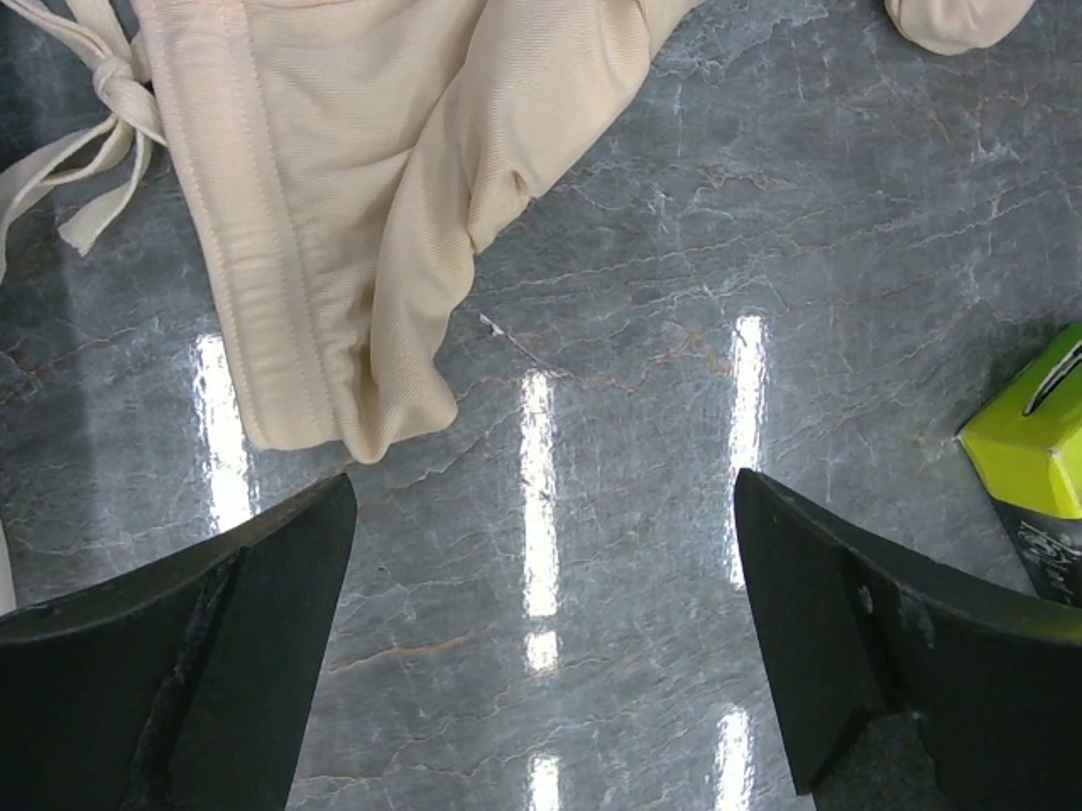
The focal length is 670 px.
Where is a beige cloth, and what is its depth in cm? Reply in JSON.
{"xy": [944, 26], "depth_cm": 28.3}
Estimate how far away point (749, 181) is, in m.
0.29
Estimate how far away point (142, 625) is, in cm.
7.3
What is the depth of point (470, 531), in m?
0.28
